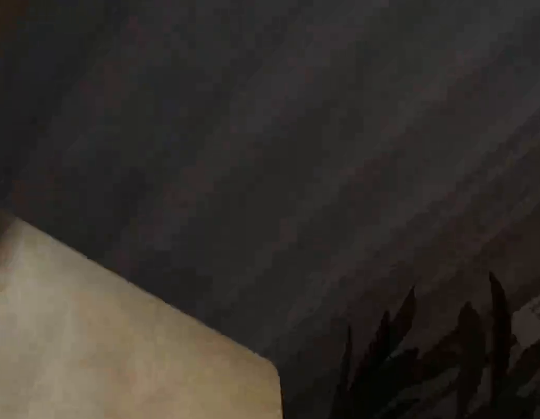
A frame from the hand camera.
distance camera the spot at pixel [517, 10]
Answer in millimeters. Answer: 957 mm
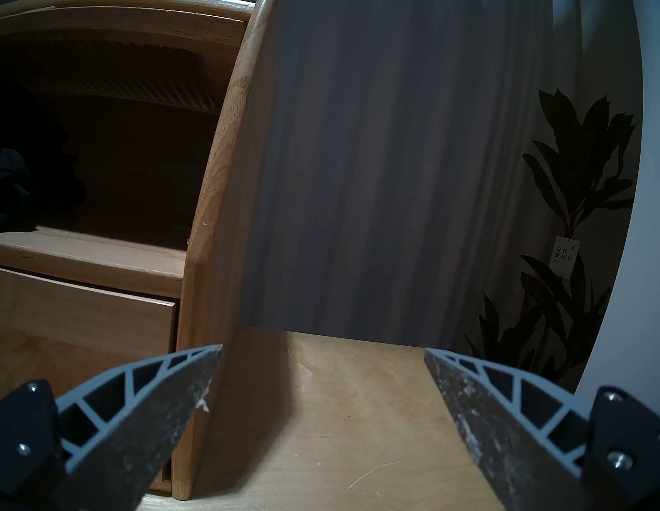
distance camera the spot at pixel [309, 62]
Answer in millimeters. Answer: 1005 mm
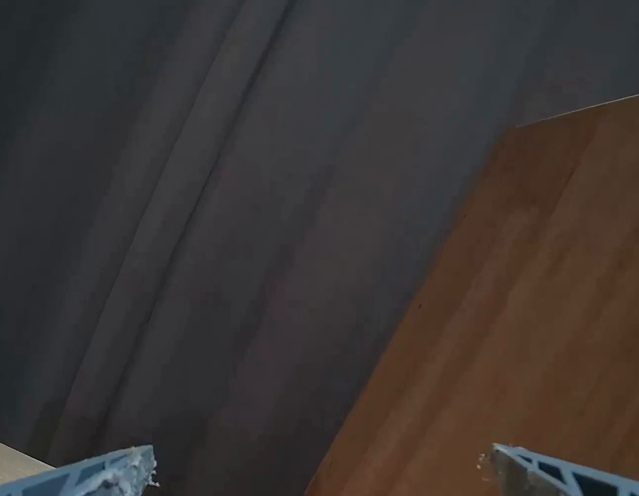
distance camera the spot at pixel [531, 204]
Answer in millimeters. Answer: 271 mm
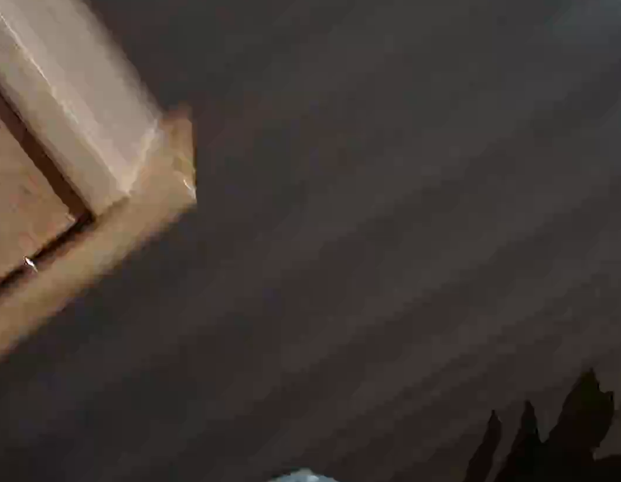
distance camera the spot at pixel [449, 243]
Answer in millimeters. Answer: 1156 mm
